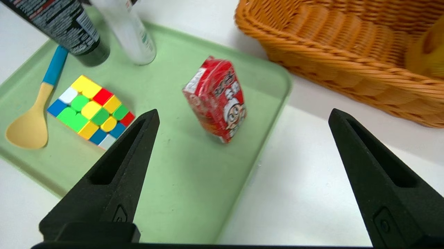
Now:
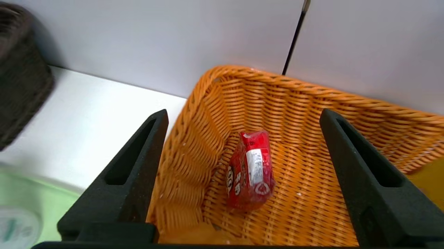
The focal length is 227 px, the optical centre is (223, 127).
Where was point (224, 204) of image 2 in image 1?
hidden
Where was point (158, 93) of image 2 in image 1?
out of view
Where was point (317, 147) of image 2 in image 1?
[378, 14]
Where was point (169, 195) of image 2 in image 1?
[256, 13]
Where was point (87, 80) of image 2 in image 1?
out of view
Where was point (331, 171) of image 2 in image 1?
[387, 37]
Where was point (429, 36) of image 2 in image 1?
out of view
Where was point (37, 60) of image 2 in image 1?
out of view
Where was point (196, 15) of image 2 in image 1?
out of view
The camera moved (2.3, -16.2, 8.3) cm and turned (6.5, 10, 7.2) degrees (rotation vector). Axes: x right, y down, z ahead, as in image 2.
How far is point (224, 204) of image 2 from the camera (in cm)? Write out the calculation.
Match in image 1: hidden, so can't triangulate
Depth by eye ≈ 24.6 cm
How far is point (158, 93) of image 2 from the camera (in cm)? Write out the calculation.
Match in image 1: out of view, so can't triangulate
Depth by eye ≈ 34.3 cm
